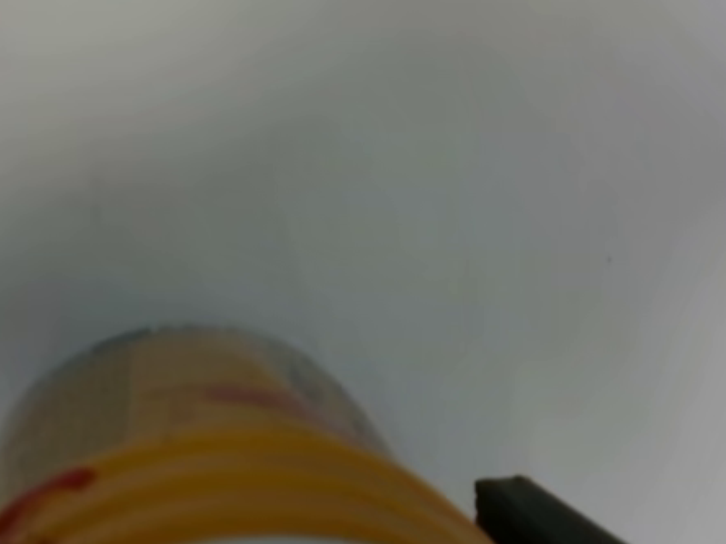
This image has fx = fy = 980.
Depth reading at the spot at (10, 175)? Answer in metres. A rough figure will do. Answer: 0.16 metres.
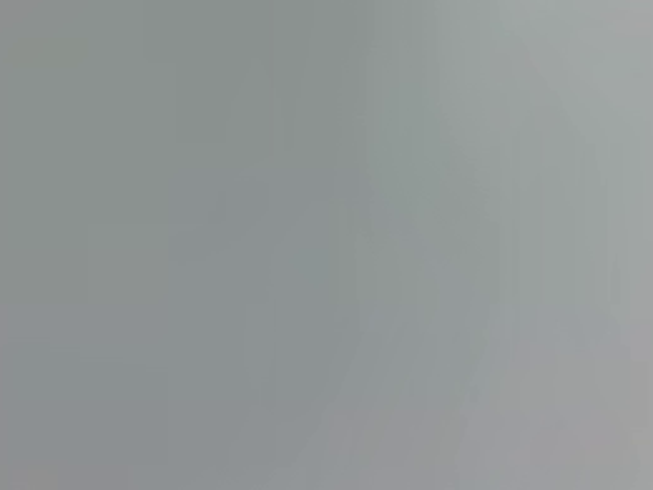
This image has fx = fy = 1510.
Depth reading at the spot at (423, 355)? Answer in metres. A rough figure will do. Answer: 0.37 metres.
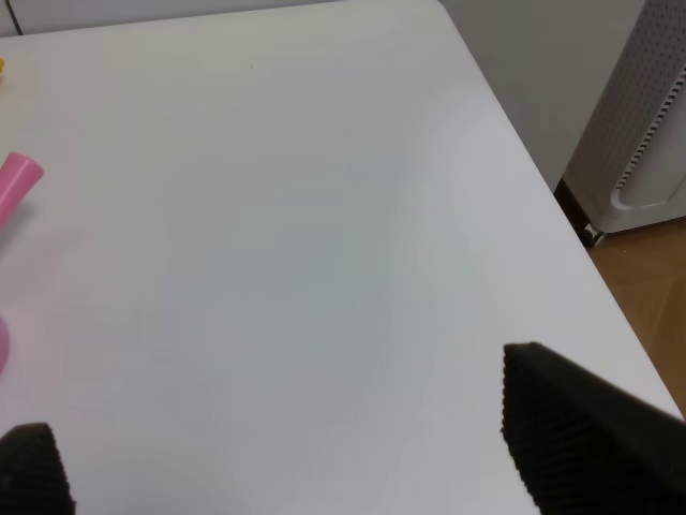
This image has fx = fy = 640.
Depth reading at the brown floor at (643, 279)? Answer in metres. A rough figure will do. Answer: 1.43 metres.
